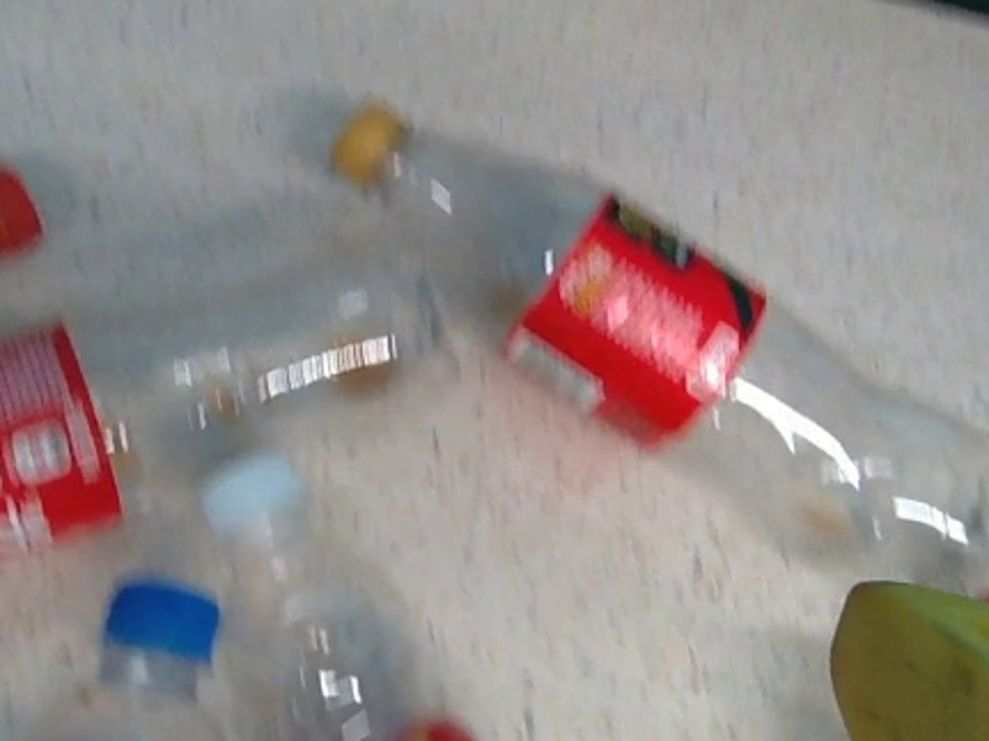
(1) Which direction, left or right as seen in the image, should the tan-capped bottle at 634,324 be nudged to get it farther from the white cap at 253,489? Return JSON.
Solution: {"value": "right"}
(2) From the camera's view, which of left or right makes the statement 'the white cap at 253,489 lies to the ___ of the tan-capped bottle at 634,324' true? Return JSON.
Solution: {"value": "left"}
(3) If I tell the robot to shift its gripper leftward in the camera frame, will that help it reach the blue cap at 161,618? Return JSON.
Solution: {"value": "yes"}
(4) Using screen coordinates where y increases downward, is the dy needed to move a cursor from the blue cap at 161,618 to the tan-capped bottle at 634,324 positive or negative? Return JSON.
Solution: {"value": "negative"}
